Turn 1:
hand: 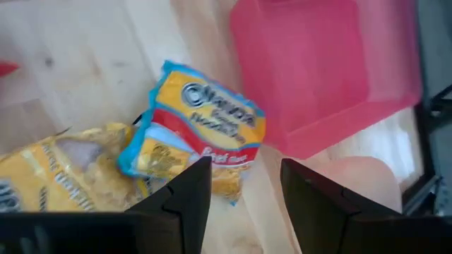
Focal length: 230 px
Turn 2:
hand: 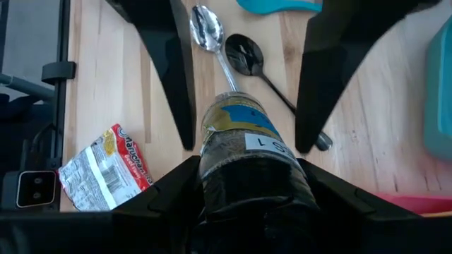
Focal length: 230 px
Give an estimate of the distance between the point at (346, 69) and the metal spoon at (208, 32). About 22.2 centimetres
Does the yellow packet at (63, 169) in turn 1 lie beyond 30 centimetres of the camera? No
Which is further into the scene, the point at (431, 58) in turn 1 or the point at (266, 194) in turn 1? The point at (431, 58) in turn 1
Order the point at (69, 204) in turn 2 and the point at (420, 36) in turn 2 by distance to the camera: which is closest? The point at (420, 36) in turn 2
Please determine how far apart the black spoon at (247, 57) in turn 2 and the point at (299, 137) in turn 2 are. About 17.6 centimetres
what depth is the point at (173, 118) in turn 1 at About 19.5 centimetres
